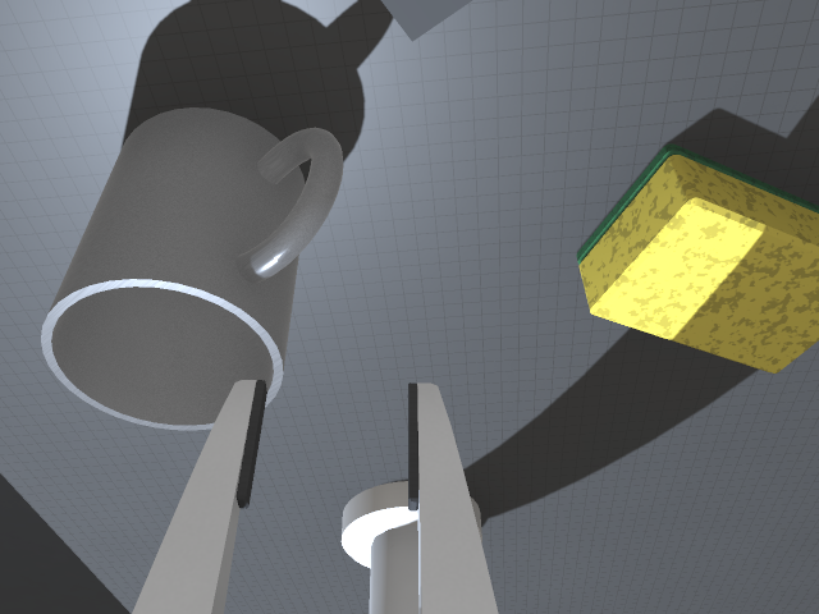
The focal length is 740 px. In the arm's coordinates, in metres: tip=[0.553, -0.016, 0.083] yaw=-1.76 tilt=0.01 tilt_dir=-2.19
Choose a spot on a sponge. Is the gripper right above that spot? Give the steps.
Sponge: at (709, 261)
Spot straight below the gripper: (360, 47)
Error right in the image ≈ 0.130 m
Error up in the image ≈ -0.063 m
Image right, in the arm's axes = (cos(yaw), sin(yaw)) = (cos(-1.76), sin(-1.76)) = (-0.188, -0.982)
Image up, in the arm's axes = (-sin(yaw), cos(yaw)) = (0.982, -0.188)
Move = error right · image right + error up · image up = 0.130 · (-0.188, -0.982) + (-0.063) · (0.982, -0.188) = (-0.086, -0.116) m
Target = tip + move = (0.553, -0.016) + (-0.086, -0.116) = (0.467, -0.132) m
Distance to move = √((-0.086)² + (-0.116)²) = 0.144 m
Lined up (within 0.02 m)? 0.144 ≥ 0.02, so no
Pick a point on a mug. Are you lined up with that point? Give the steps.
Mug: at (198, 244)
Spot straight below the gripper: (360, 47)
Error right in the image ≈ -0.047 m
Error up in the image ≈ -0.027 m
Image right, in the arm's axes = (cos(yaw), sin(yaw)) = (cos(-1.76), sin(-1.76)) = (-0.188, -0.982)
Image up, in the arm's axes = (-sin(yaw), cos(yaw)) = (0.982, -0.188)
Move = error right · image right + error up · image up = -0.047 · (-0.188, -0.982) + (-0.027) · (0.982, -0.188) = (-0.018, 0.051) m
Target = tip + move = (0.553, -0.016) + (-0.018, 0.051) = (0.535, 0.035) m
Distance to move = √((-0.018)² + 0.051²) = 0.054 m
Lined up (within 0.02 m)? 0.054 ≥ 0.02, so no
